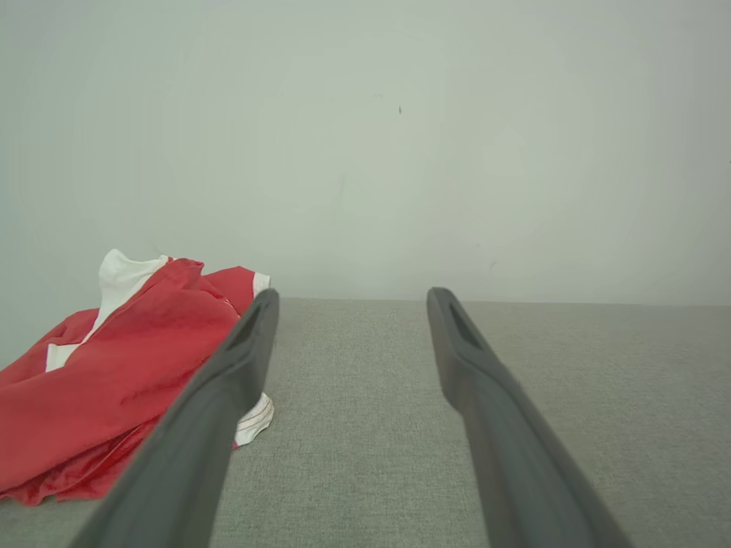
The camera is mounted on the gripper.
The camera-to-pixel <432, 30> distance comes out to 53 cm.
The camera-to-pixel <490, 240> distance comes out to 63 cm.
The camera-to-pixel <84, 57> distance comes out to 50 cm.
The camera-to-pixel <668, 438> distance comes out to 28 cm.
